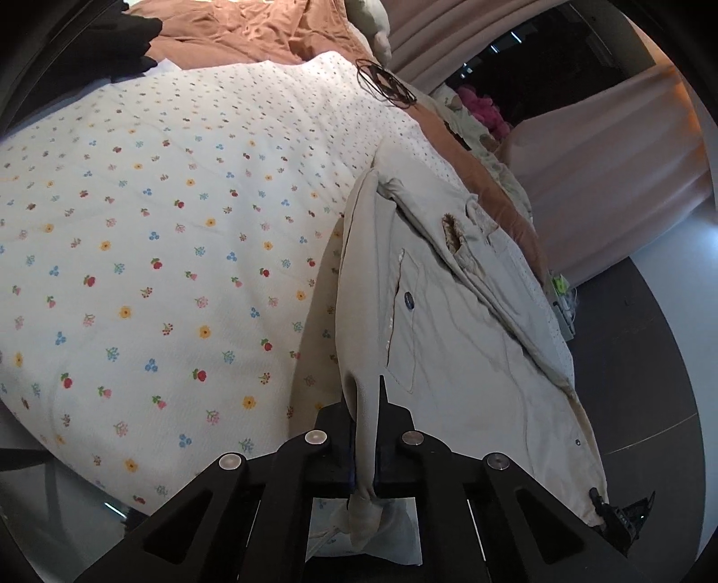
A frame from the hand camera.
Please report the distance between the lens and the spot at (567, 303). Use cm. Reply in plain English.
The depth is 153.8 centimeters.

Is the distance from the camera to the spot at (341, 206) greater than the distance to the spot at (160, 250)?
Yes.

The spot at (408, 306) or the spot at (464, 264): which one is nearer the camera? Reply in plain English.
Closer: the spot at (408, 306)

